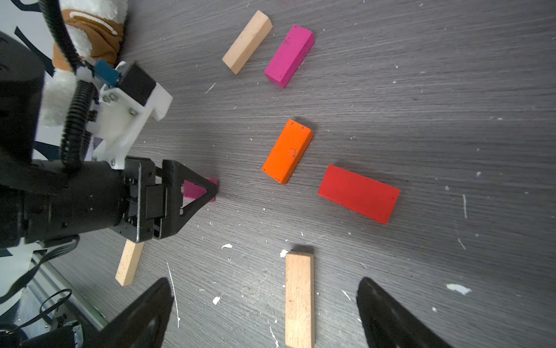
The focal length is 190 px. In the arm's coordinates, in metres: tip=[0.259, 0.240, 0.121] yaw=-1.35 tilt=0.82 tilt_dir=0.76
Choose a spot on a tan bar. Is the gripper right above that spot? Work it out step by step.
Tan bar: pixel (299, 298)
Going straight down, the gripper lands at: (322, 254)
Gap right in the image ≈ -0.019 m
Gap up in the image ≈ -0.035 m
Image right, in the arm's axes = (cos(yaw), sin(yaw)) = (cos(-1.35), sin(-1.35)) = (0.219, -0.976)
Image up, in the arm's axes = (-sin(yaw), cos(yaw)) = (0.976, 0.219)
Move = gap right × image right + gap up × image up = -0.019 × (0.219, -0.976) + (-0.035) × (0.976, 0.219) = (-0.038, 0.011) m
Goal = tip + move = (0.259, 0.240) + (-0.038, 0.011) = (0.221, 0.251) m
Length of the move = √((-0.038)² + 0.011²) = 0.040 m
Lined up (within 0.02 m)? 0.040 ≥ 0.02, so no
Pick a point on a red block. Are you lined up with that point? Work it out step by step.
Red block: pixel (359, 194)
Going straight down, the gripper lands at: (322, 254)
Gap right in the image ≈ 0.037 m
Gap up in the image ≈ 0.050 m
Image right, in the arm's axes = (cos(yaw), sin(yaw)) = (cos(-1.35), sin(-1.35)) = (0.219, -0.976)
Image up, in the arm's axes = (-sin(yaw), cos(yaw)) = (0.976, 0.219)
Move = gap right × image right + gap up × image up = 0.037 × (0.219, -0.976) + 0.050 × (0.976, 0.219) = (0.057, -0.025) m
Goal = tip + move = (0.259, 0.240) + (0.057, -0.025) = (0.316, 0.215) m
Length of the move = √(0.057² + (-0.025)²) = 0.062 m
Lined up (within 0.02 m)? 0.062 ≥ 0.02, so no
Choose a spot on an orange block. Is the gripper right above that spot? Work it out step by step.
Orange block: pixel (287, 150)
Going straight down, the gripper lands at: (322, 254)
Gap right in the image ≈ -0.028 m
Gap up in the image ≈ 0.096 m
Image right, in the arm's axes = (cos(yaw), sin(yaw)) = (cos(-1.35), sin(-1.35)) = (0.219, -0.976)
Image up, in the arm's axes = (-sin(yaw), cos(yaw)) = (0.976, 0.219)
Move = gap right × image right + gap up × image up = -0.028 × (0.219, -0.976) + 0.096 × (0.976, 0.219) = (0.088, 0.048) m
Goal = tip + move = (0.259, 0.240) + (0.088, 0.048) = (0.347, 0.288) m
Length of the move = √(0.088² + 0.048²) = 0.100 m
Lined up (within 0.02 m)? 0.100 ≥ 0.02, so no
